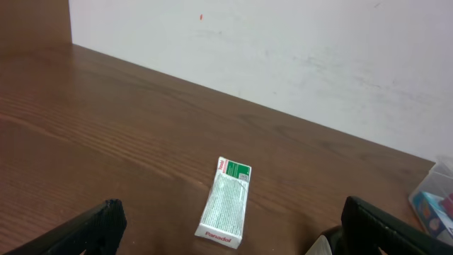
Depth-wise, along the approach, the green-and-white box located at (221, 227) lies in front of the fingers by 0.106 m.
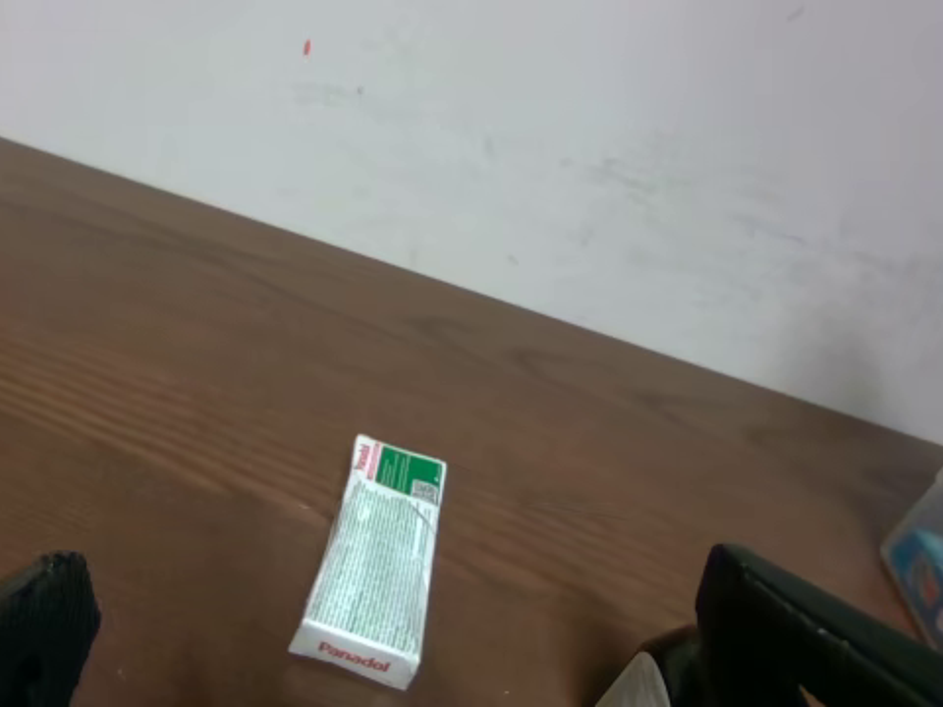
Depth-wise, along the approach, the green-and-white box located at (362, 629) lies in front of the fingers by 0.107 m.
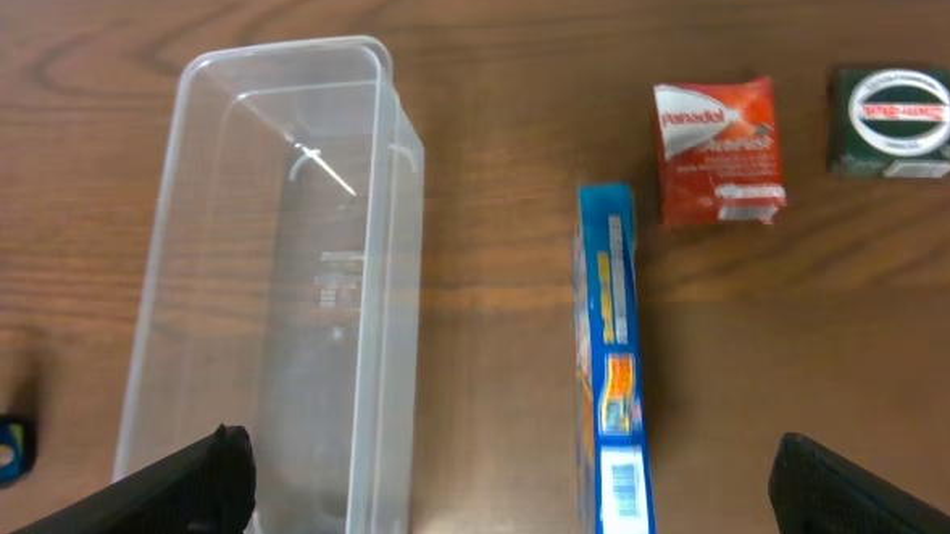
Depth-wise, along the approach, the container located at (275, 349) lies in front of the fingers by 0.242 m.
